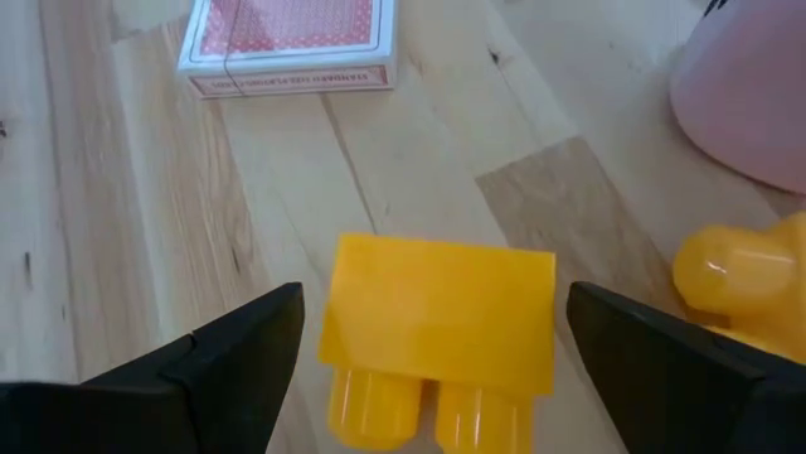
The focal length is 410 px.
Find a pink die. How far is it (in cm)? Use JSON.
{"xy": [752, 93], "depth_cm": 11.9}
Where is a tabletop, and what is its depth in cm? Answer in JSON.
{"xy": [113, 216], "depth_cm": 17.0}
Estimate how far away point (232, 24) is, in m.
0.176
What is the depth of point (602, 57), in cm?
17.2
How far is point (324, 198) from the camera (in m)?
0.163
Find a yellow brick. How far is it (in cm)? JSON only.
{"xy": [438, 329], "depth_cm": 11.0}
